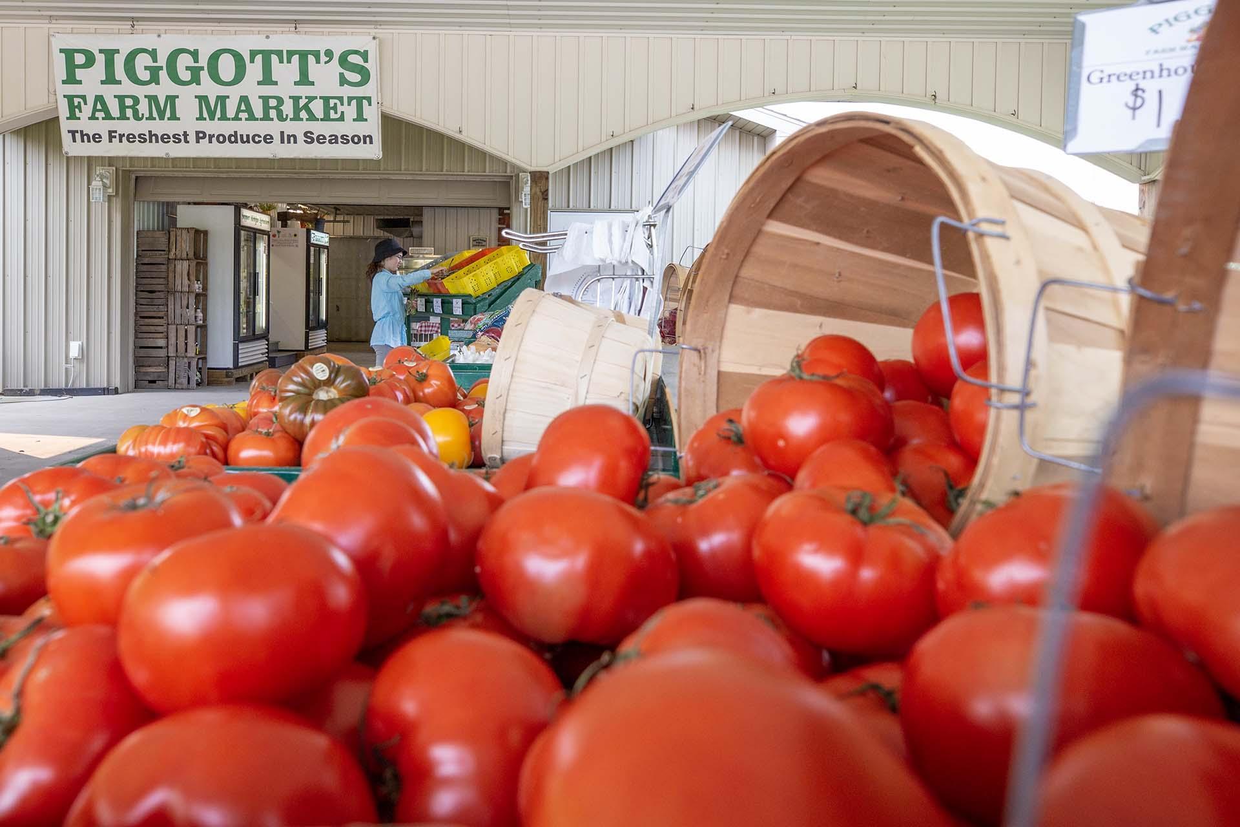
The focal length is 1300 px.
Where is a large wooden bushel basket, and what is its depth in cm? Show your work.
Position in the image: (883, 280)
Opposite edges: (715, 240), (1125, 325)
Size in pixels = sqrt((1125 - 715)**2 + (325 - 240)**2) = 419 px
Physical size ~ 37.0 cm
Depth = focal length * physical size / size in pixels = 1300 * 37.0 / 419 = 114.8 cm
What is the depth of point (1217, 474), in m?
0.969
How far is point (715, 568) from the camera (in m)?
1.028
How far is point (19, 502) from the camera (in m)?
1.087
